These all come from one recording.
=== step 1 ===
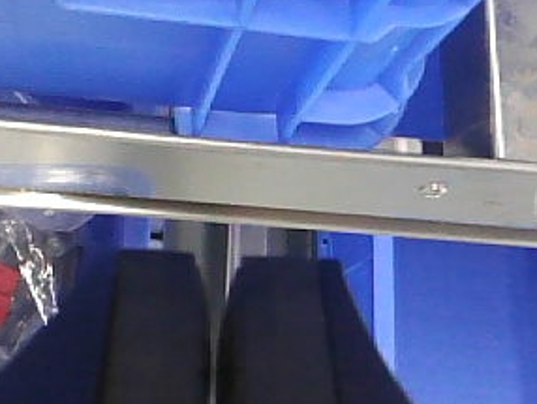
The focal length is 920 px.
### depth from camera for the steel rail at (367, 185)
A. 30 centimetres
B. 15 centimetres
A

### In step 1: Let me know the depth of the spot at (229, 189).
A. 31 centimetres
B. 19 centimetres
A

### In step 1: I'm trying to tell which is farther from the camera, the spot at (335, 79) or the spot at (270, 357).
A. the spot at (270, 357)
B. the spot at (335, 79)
B

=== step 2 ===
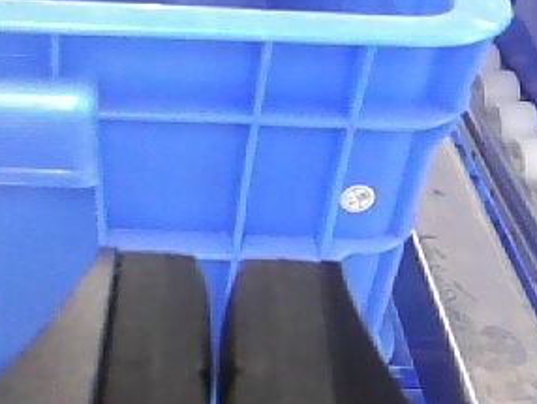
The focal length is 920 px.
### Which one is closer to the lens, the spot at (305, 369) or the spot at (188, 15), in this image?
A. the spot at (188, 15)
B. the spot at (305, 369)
B

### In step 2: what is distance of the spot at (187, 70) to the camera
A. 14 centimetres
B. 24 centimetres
B

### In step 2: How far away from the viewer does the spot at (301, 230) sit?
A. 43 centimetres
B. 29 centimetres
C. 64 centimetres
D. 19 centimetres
B

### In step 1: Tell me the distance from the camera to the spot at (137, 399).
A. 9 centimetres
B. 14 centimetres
A

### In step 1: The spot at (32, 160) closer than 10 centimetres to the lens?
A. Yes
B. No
B

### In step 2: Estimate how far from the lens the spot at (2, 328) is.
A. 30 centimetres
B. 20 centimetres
A

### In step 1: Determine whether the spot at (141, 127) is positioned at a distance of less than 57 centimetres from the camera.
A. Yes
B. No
A

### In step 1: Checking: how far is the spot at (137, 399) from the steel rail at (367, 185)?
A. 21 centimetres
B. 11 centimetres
A

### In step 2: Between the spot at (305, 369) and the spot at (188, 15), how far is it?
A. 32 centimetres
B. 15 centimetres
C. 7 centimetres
B

